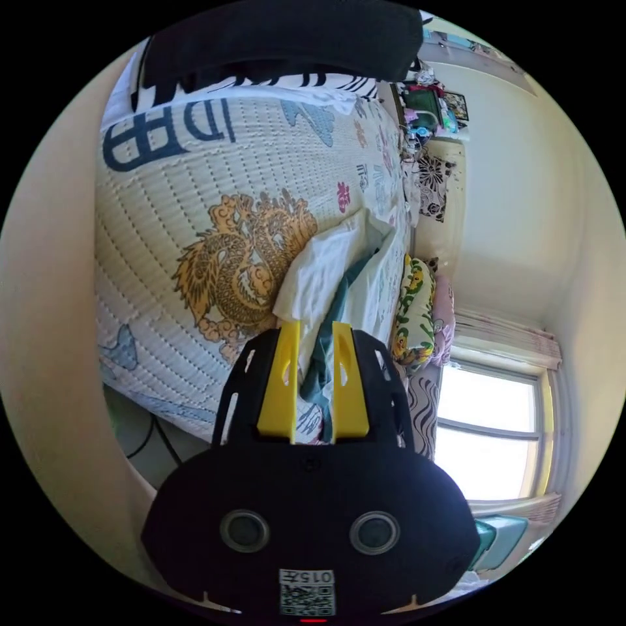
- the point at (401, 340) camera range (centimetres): 133.2
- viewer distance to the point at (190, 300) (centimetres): 9.8
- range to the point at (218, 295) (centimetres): 11.4
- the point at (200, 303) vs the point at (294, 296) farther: point at (294, 296)
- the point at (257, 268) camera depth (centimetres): 14.0
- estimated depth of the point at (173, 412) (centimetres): 11.1
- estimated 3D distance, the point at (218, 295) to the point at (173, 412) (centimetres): 10.6
